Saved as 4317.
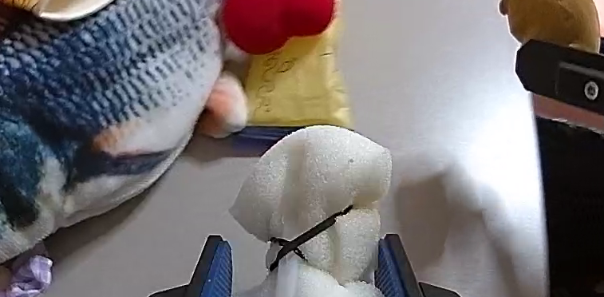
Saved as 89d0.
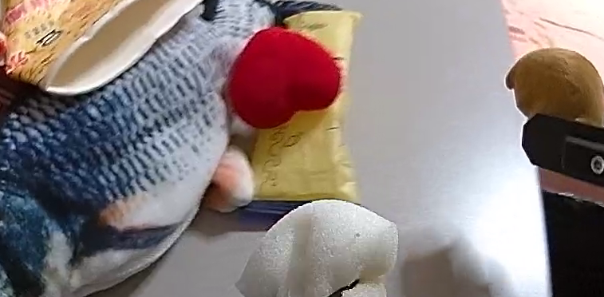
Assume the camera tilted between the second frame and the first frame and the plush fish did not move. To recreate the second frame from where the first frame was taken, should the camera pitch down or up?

up

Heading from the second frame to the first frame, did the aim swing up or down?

down

